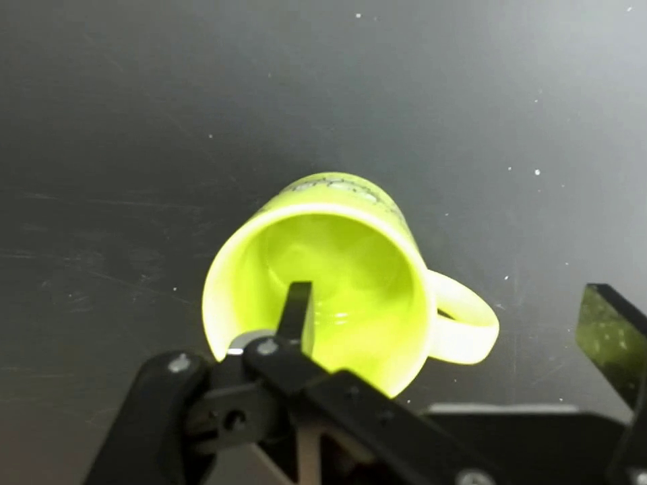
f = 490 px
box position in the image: No box visible
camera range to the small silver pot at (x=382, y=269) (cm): Not in this picture
